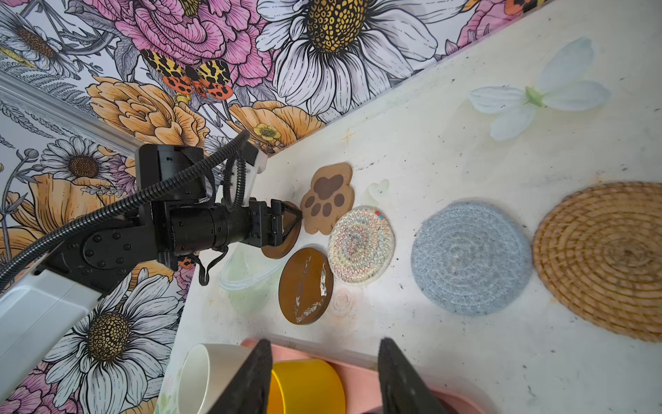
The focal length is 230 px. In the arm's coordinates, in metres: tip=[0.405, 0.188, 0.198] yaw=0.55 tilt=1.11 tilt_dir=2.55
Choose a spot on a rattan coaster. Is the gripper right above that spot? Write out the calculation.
Rattan coaster: pixel (598, 236)
Where the gripper would land: (450, 349)
Offset right in the image ≈ 0.127 m
Offset up in the image ≈ 0.072 m
Image right, in the arm's axes = (cos(yaw), sin(yaw)) = (cos(0.55), sin(0.55)) = (0.853, 0.523)
Image up, in the arm's axes = (-sin(yaw), cos(yaw)) = (-0.523, 0.853)
Move = offset right · image right + offset up · image up = 0.127 · (0.853, 0.523) + 0.072 · (-0.523, 0.853) = (0.071, 0.128) m
New position = tip + move = (0.405, 0.188) + (0.071, 0.128) = (0.476, 0.316) m
Distance to move = √(0.071² + 0.128²) = 0.146 m
Lined up (within 0.02 m)? 0.146 ≥ 0.02, so no
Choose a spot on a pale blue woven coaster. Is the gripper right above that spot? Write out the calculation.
Pale blue woven coaster: pixel (472, 268)
Where the gripper would land: (450, 349)
Offset right in the image ≈ 0.038 m
Offset up in the image ≈ 0.064 m
Image right, in the arm's axes = (cos(yaw), sin(yaw)) = (cos(0.55), sin(0.55)) = (0.853, 0.523)
Image up, in the arm's axes = (-sin(yaw), cos(yaw)) = (-0.523, 0.853)
Move = offset right · image right + offset up · image up = 0.038 · (0.853, 0.523) + 0.064 · (-0.523, 0.853) = (-0.001, 0.074) m
New position = tip + move = (0.405, 0.188) + (-0.001, 0.074) = (0.404, 0.262) m
Distance to move = √((-0.001)² + 0.074²) = 0.074 m
Lined up (within 0.02 m)? 0.074 ≥ 0.02, so no
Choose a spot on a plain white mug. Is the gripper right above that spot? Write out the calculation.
Plain white mug: pixel (212, 363)
Where the gripper would land: (450, 349)
Offset right in the image ≈ -0.252 m
Offset up in the image ≈ -0.012 m
Image right, in the arm's axes = (cos(yaw), sin(yaw)) = (cos(0.55), sin(0.55)) = (0.853, 0.523)
Image up, in the arm's axes = (-sin(yaw), cos(yaw)) = (-0.523, 0.853)
Move = offset right · image right + offset up · image up = -0.252 · (0.853, 0.523) + (-0.012) · (-0.523, 0.853) = (-0.209, -0.142) m
New position = tip + move = (0.405, 0.188) + (-0.209, -0.142) = (0.196, 0.046) m
Distance to move = √((-0.209)² + (-0.142)²) = 0.253 m
Lined up (within 0.02 m)? 0.253 ≥ 0.02, so no
